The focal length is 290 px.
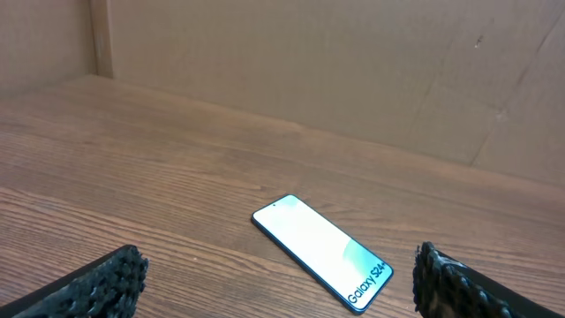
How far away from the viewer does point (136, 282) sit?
0.092 meters

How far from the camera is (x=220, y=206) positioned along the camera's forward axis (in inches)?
14.15

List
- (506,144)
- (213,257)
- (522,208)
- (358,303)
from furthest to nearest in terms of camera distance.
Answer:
(506,144) > (522,208) > (213,257) > (358,303)

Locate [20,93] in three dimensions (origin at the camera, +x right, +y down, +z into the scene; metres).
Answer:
(-0.485, -0.122, 0.524)

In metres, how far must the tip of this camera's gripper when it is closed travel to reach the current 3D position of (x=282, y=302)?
0.194

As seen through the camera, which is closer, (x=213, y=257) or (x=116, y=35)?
(x=213, y=257)

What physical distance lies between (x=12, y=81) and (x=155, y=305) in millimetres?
539

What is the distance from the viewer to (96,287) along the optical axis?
7.3cm

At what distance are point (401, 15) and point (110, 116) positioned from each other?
21.39 inches

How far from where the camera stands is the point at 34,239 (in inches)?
10.73

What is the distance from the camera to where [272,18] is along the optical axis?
0.539m

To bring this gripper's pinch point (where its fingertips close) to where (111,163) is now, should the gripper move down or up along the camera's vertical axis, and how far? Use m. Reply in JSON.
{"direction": "up", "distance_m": 0.028}

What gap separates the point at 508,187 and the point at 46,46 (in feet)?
3.062

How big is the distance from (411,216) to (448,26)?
34.3cm

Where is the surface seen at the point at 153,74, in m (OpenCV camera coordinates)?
(-0.289, -0.188, 0.633)

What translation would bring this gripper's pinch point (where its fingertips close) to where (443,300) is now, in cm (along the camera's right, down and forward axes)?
(4.7, 0.7, -1.4)

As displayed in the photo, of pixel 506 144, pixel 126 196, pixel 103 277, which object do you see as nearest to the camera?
pixel 103 277

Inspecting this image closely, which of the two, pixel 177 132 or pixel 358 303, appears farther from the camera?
pixel 177 132

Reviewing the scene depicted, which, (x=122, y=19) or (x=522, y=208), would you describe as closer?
(x=522, y=208)

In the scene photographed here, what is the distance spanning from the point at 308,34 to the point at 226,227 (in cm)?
39.4

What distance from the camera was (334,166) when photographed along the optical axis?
0.496 metres

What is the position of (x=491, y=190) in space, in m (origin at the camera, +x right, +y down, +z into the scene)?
(0.382, 0.056, 0.522)

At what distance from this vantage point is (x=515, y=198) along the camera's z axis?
0.511 m

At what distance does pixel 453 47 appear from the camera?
51.0 cm

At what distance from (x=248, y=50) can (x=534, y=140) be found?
0.594 m

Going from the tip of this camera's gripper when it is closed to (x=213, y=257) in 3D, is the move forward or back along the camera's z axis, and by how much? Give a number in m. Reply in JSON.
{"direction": "forward", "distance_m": 0.197}

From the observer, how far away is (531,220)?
45.7 centimetres
